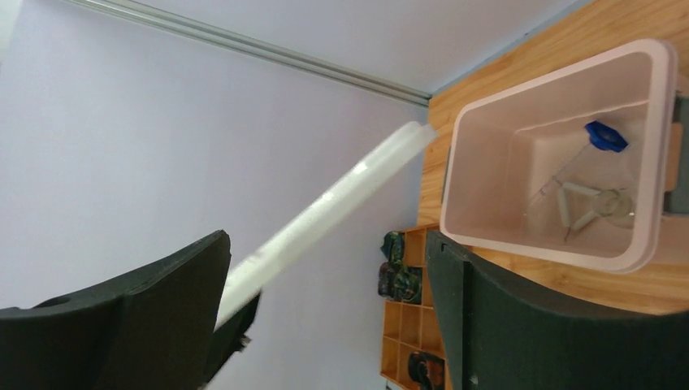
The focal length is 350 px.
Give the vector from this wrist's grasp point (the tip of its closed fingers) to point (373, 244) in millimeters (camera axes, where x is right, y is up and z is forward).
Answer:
(89, -115, 757)

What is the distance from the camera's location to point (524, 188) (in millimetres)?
582

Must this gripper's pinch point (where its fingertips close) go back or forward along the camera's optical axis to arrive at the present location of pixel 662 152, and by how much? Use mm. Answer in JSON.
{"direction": "forward", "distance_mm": 137}

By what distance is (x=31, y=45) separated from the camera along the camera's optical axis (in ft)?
2.293

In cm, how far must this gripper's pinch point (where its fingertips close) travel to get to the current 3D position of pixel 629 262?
28.8

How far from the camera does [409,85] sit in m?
0.948

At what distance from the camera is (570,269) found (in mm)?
487

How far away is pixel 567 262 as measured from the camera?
342 millimetres

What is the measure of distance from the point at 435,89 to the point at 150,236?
0.789 meters

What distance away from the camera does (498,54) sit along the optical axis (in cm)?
72.2

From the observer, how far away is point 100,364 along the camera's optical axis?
69 millimetres

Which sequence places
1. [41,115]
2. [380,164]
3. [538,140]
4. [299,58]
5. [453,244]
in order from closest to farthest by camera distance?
[453,244]
[380,164]
[538,140]
[41,115]
[299,58]

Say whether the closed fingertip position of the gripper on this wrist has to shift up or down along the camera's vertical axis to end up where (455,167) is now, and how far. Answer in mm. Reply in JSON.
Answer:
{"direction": "up", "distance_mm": 59}

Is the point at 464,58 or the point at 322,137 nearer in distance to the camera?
the point at 464,58

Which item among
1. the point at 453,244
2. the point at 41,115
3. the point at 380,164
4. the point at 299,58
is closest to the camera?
the point at 453,244

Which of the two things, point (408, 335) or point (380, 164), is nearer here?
point (380, 164)

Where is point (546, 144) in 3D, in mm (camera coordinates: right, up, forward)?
(330, 79, 558)

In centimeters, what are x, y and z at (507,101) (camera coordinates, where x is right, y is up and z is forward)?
(22.9, 12.6, 47.9)

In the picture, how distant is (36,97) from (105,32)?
193 millimetres

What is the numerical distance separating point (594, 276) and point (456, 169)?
0.764ft

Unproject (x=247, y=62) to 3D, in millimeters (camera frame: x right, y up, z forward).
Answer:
(-227, 316, 841)

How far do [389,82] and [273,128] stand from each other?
340mm

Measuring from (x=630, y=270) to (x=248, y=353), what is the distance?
2.386ft

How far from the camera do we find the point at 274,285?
2.664 feet

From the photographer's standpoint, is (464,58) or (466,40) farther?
(464,58)

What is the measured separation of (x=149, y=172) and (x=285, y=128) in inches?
12.50

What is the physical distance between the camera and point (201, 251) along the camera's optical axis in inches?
4.61
